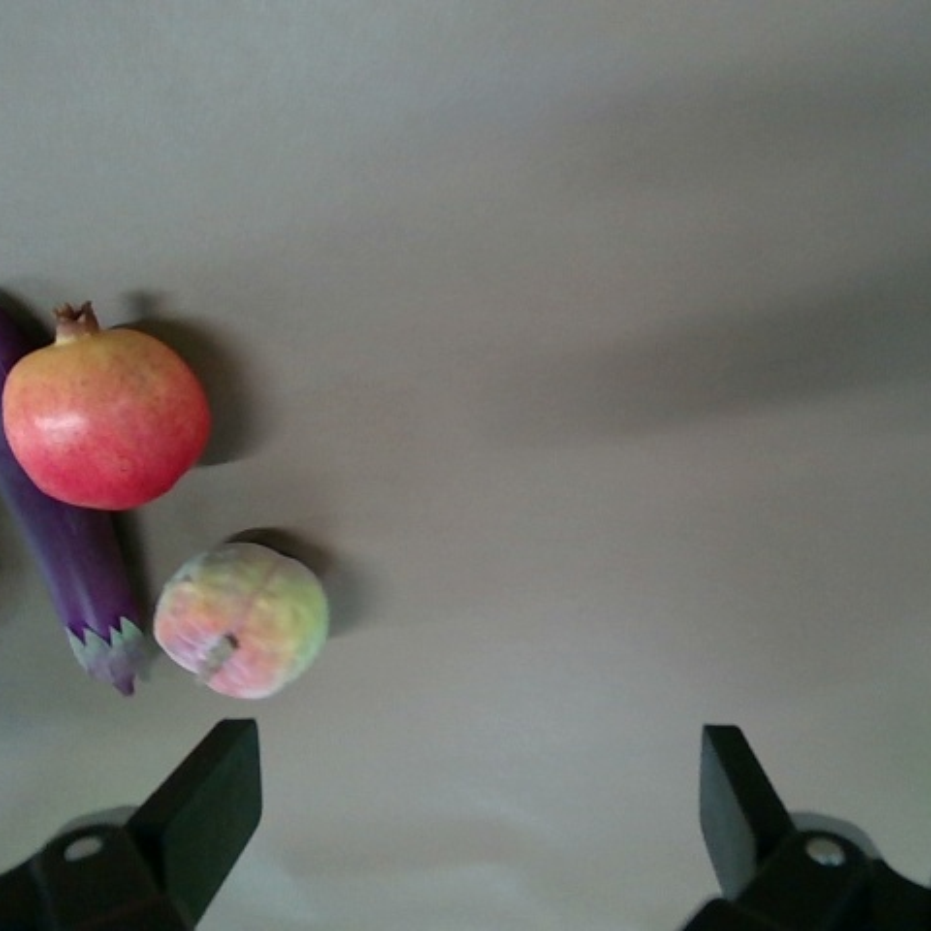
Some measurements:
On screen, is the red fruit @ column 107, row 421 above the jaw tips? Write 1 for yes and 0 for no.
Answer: 1
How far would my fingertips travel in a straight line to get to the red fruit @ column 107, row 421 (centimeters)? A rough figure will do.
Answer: 22
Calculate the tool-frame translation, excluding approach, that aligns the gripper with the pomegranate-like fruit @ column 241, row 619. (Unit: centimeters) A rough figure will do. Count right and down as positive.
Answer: [-12, 3]
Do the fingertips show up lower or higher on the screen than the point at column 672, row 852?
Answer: higher
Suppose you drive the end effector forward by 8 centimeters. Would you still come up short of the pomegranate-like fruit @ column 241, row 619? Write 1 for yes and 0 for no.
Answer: 1
